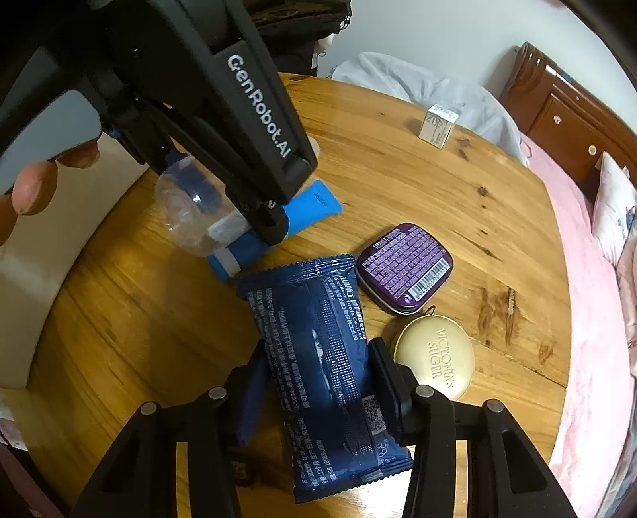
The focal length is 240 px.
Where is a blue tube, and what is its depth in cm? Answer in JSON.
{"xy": [310, 207], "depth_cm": 15.3}
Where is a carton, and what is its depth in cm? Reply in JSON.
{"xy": [440, 125], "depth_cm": 19.6}
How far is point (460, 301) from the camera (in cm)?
14.5
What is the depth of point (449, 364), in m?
0.108
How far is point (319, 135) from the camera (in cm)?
21.1
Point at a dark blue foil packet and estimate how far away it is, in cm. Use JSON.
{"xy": [322, 351], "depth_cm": 9.5}
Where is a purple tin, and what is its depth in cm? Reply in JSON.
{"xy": [404, 269], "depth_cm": 13.0}
